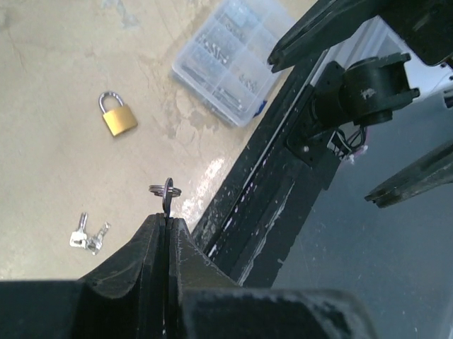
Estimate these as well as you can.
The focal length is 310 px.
Estimate the brass padlock's real width, not how big it looks in the image. around 34 millimeters
What is the length of the brass padlock at its widest or tallest, whichever is longer? around 62 millimeters
Please report the distance between the lens and the brass padlock. around 397 millimeters
